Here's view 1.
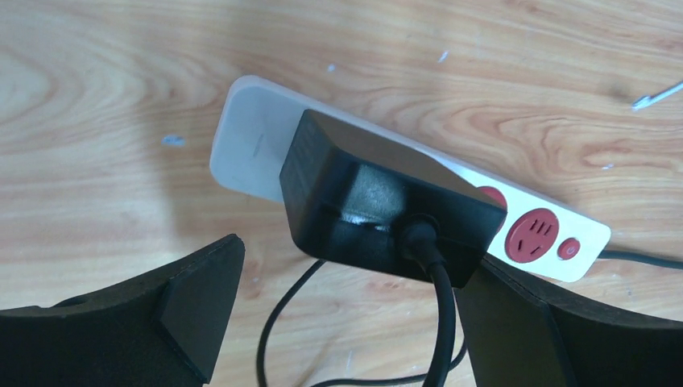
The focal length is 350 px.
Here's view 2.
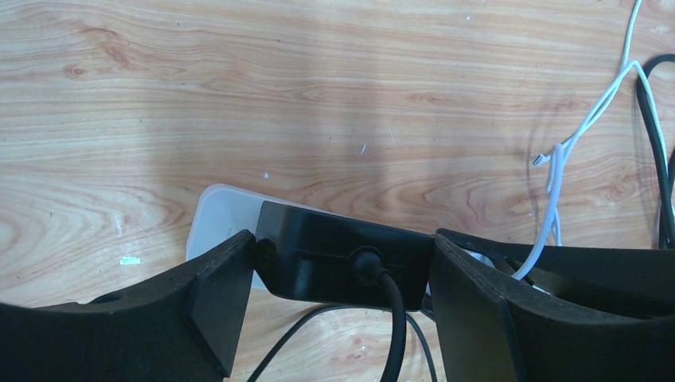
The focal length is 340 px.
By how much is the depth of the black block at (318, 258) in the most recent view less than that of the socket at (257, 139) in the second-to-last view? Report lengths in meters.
0.022 m
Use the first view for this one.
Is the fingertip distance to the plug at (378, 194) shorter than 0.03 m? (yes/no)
no
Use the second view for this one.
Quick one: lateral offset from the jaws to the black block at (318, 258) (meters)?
left: 0.008 m
